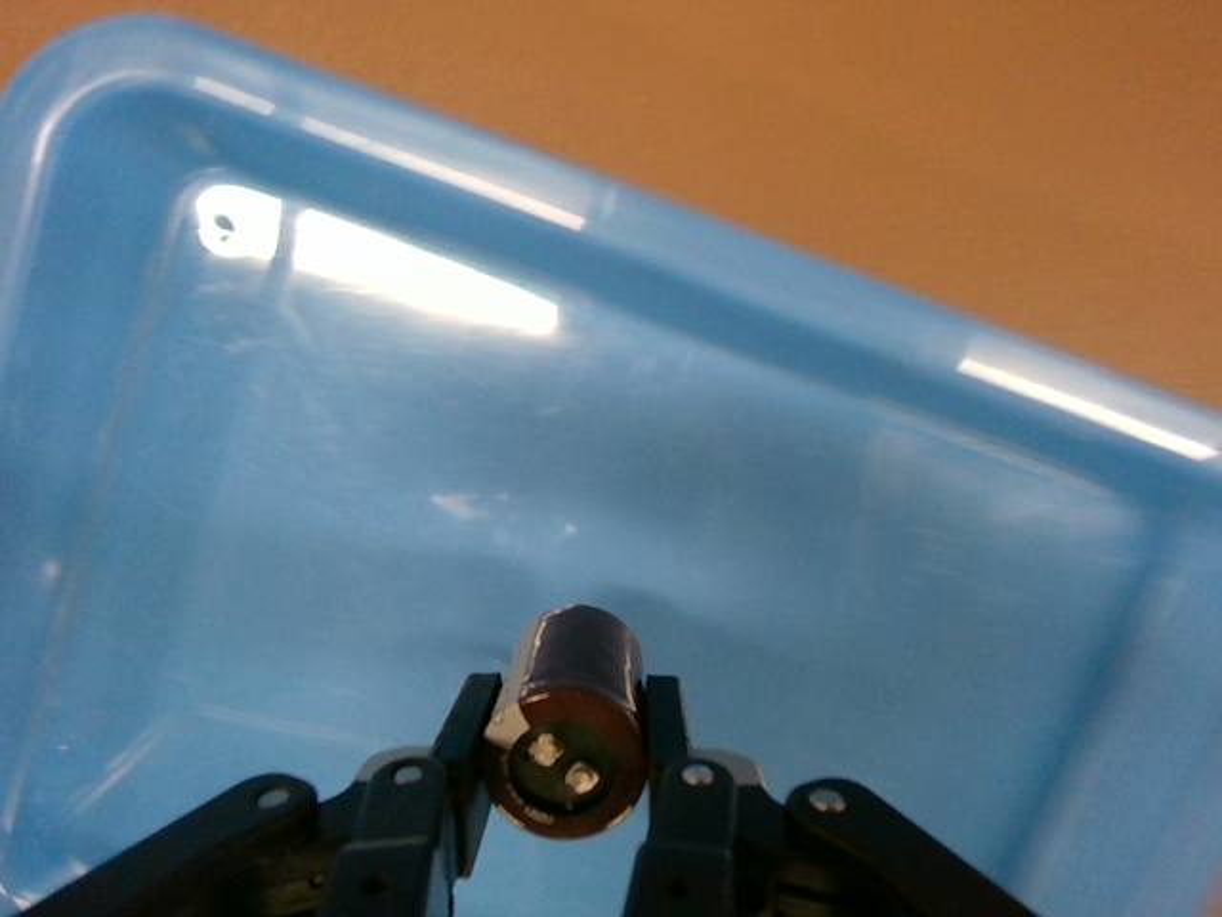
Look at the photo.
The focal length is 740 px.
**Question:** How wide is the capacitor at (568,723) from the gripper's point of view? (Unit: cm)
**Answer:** ~2.7 centimetres

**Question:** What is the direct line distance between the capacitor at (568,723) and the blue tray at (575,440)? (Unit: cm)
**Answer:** ~8.8 centimetres

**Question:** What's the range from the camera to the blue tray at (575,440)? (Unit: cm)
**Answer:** ~19.8 centimetres

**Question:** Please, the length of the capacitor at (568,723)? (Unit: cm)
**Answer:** ~4.6 centimetres

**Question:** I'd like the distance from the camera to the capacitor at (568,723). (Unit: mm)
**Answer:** ~127 millimetres

